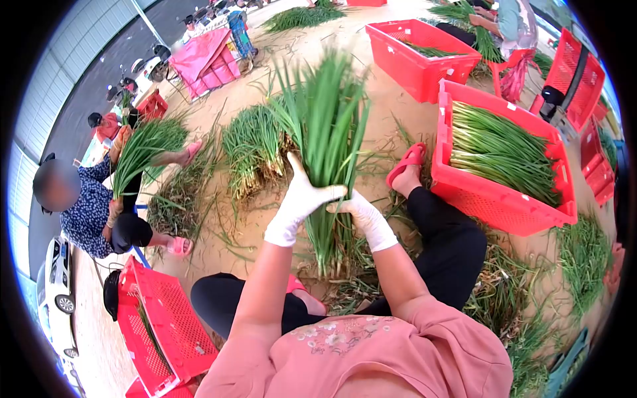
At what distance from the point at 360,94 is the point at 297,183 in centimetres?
20.5

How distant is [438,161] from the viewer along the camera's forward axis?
460 millimetres

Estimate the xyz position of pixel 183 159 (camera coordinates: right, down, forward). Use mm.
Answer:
(-910, -254, 1132)

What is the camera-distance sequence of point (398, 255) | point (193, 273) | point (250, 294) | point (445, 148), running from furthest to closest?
point (193, 273)
point (445, 148)
point (398, 255)
point (250, 294)

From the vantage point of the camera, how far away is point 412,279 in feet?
1.109

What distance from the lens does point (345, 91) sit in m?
0.330

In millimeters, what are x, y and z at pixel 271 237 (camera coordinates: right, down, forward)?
(-79, 66, 326)

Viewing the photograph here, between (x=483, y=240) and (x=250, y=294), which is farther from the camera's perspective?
(x=483, y=240)

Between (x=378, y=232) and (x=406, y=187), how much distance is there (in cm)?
37.1

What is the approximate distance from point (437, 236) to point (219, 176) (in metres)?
1.052

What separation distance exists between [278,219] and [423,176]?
2.154ft

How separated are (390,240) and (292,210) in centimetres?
20.8

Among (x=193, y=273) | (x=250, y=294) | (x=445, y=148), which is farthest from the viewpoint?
(x=193, y=273)

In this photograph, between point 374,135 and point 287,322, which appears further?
point 374,135

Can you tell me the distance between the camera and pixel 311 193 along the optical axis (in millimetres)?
349

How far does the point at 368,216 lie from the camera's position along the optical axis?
0.405 metres

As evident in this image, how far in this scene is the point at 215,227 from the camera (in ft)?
2.952

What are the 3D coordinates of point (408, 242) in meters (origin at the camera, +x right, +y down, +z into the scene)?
(0.322, 0.163, 0.676)

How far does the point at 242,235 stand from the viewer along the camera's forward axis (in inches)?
33.77

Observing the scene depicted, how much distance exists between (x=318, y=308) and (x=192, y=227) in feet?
2.586

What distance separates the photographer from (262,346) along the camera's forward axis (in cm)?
23.5

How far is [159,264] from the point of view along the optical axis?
89.8cm

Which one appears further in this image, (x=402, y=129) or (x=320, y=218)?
(x=402, y=129)
